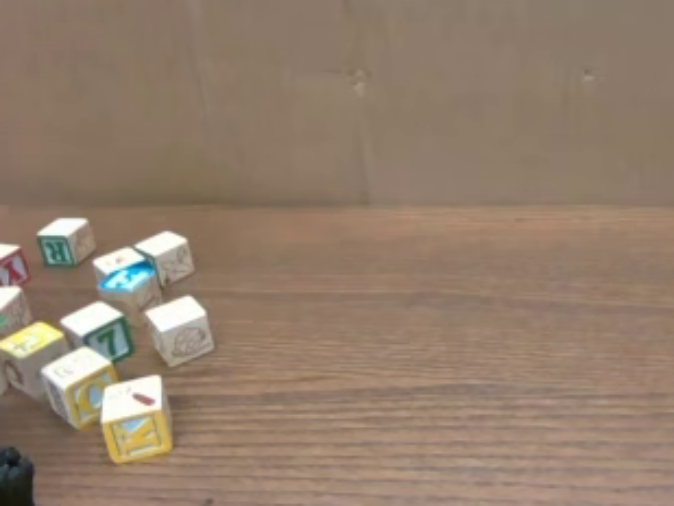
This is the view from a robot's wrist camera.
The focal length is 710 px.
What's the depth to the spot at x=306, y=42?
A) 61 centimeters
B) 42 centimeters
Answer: A)
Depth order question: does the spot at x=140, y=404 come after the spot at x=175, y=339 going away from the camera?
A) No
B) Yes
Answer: A)
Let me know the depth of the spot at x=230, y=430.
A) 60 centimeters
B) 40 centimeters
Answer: B)
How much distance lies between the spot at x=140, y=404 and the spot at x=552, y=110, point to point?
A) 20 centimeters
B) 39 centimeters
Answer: B)
